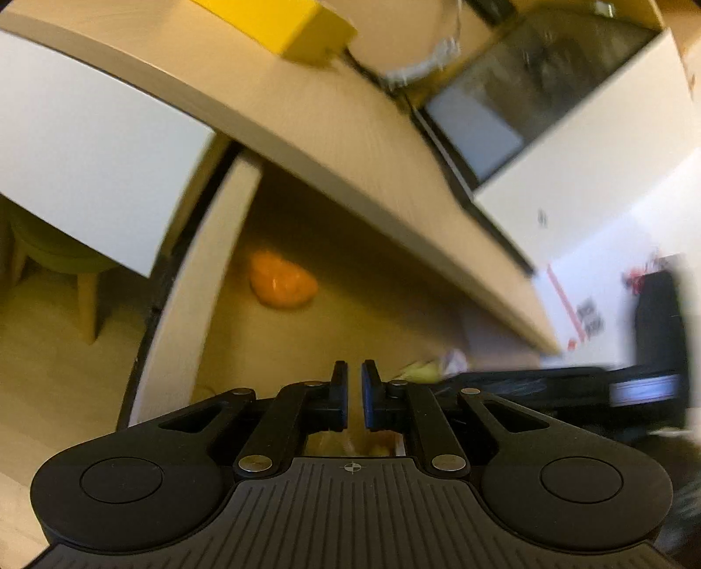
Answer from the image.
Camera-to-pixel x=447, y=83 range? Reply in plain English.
Roughly 570 mm from the viewpoint.

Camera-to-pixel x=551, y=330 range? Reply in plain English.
Roughly 410 mm from the viewpoint.

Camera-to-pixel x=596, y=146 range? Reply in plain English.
Roughly 295 mm from the viewpoint.

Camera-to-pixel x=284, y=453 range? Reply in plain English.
Roughly 65 mm from the viewpoint.

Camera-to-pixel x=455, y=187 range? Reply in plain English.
Roughly 409 mm from the viewpoint.

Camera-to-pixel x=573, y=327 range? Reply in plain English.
Roughly 399 mm from the viewpoint.

